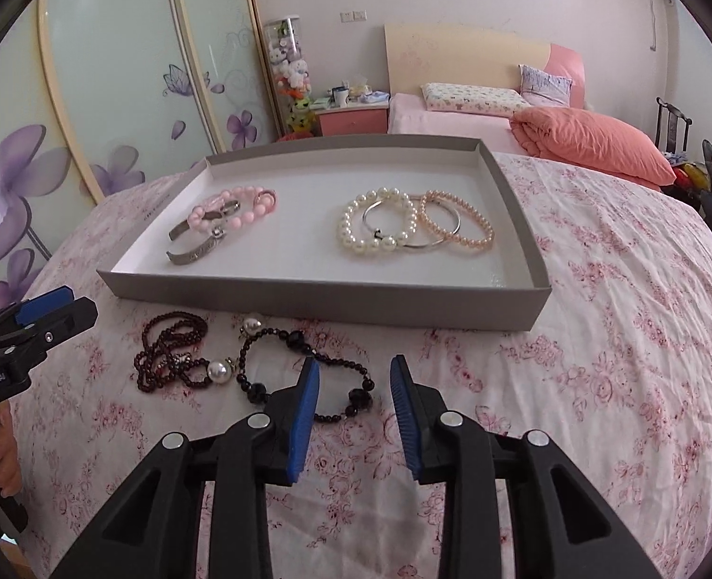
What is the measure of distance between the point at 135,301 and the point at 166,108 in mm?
1281

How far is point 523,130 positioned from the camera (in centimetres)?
104.9

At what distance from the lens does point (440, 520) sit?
8.7 centimetres

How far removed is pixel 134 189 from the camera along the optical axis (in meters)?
0.407

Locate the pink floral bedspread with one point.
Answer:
(615, 316)

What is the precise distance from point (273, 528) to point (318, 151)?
321mm

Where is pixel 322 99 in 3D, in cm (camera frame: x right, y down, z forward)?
(-23.5, -132.1, 170.7)

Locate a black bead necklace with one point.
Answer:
[280, 358]

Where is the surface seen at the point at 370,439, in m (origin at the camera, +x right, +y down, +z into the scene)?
(0.006, 0.066, 0.116)

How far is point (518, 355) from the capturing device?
13.2 centimetres

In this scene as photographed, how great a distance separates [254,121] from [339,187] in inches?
72.87

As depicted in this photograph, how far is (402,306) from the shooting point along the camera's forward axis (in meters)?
0.137

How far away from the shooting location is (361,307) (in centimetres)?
14.3

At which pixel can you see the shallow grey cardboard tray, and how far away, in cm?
(309, 299), 14.5 cm

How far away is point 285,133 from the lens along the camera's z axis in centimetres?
201.8

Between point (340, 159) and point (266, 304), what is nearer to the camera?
point (266, 304)

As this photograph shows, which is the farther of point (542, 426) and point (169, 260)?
point (169, 260)

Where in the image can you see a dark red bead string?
(167, 353)

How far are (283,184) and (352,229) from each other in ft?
0.379

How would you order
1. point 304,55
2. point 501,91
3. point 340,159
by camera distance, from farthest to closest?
point 304,55 → point 501,91 → point 340,159

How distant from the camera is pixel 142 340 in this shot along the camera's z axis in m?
0.163
